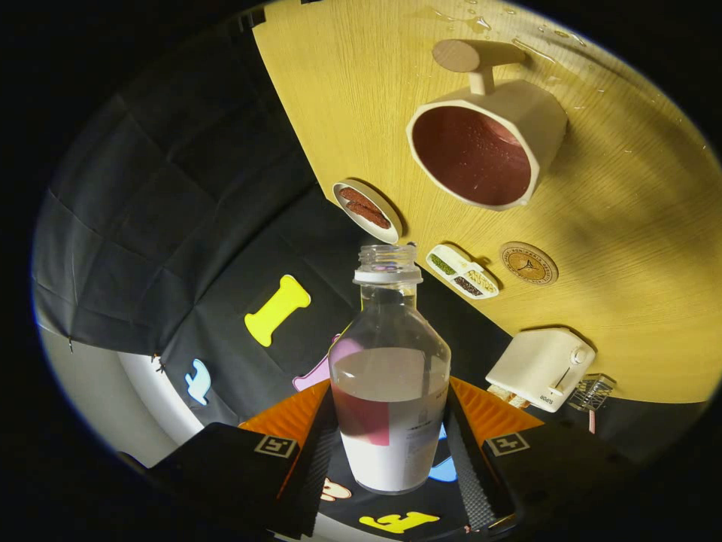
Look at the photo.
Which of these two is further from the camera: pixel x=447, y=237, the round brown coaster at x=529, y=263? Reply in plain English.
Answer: Pixel x=447, y=237 is further.
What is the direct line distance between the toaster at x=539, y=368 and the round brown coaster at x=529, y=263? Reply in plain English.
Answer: Close to 20.8 centimetres.
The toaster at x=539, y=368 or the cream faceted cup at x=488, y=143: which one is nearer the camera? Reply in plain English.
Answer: That would be the cream faceted cup.
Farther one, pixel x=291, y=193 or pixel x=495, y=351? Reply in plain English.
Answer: That's pixel x=291, y=193.
